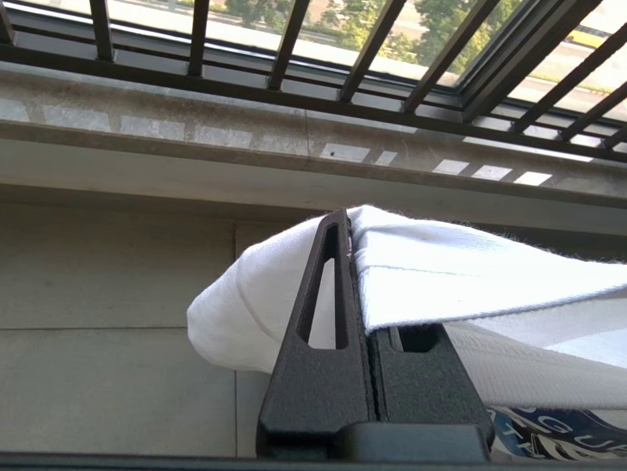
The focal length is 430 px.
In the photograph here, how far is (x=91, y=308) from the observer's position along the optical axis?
0.83 metres

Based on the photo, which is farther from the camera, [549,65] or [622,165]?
[622,165]

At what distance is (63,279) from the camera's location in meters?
0.84

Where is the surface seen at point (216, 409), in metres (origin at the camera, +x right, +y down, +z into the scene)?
(-0.188, 0.337, 0.818)

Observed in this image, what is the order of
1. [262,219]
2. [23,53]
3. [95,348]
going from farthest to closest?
1. [262,219]
2. [95,348]
3. [23,53]

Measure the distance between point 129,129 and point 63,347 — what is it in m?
0.42

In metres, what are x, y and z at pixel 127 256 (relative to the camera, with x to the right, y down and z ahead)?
(-0.392, 0.044, 0.896)

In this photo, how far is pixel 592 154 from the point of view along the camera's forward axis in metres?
1.01

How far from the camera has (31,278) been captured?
0.82 metres

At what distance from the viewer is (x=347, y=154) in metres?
0.82

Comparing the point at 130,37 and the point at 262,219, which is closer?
the point at 130,37

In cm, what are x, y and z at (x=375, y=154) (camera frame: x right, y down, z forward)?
(12.2, -15.9, 84.0)

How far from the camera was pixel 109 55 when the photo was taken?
2.167 ft

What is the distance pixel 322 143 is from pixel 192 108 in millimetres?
242

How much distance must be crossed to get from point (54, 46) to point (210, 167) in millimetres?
296

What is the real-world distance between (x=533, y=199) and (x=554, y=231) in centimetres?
27.3

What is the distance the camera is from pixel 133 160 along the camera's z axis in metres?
0.75

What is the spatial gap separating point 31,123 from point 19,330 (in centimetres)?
38.5

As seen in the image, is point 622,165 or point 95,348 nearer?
point 95,348

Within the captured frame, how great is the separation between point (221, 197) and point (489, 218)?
0.69 metres

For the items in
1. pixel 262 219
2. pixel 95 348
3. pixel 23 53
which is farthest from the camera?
pixel 262 219

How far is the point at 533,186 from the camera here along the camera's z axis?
0.96 meters

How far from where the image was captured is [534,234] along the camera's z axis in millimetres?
1216
